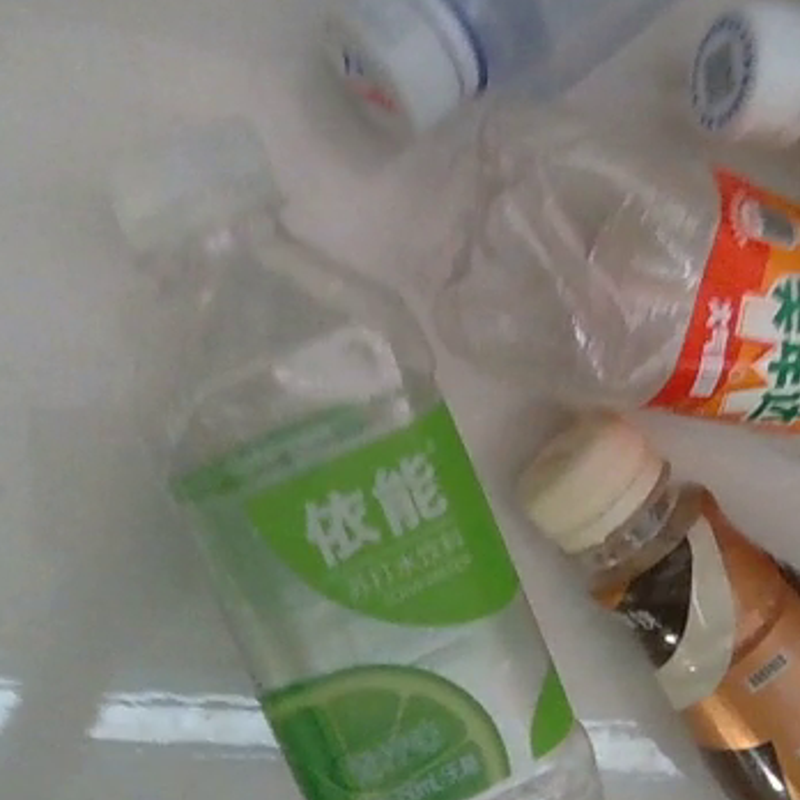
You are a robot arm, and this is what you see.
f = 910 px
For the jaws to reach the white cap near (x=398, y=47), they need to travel 1 mm right, 52 mm up and 116 mm forward.
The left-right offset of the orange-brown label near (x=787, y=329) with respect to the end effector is 77 mm right.
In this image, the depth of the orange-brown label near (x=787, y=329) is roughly 177 mm.
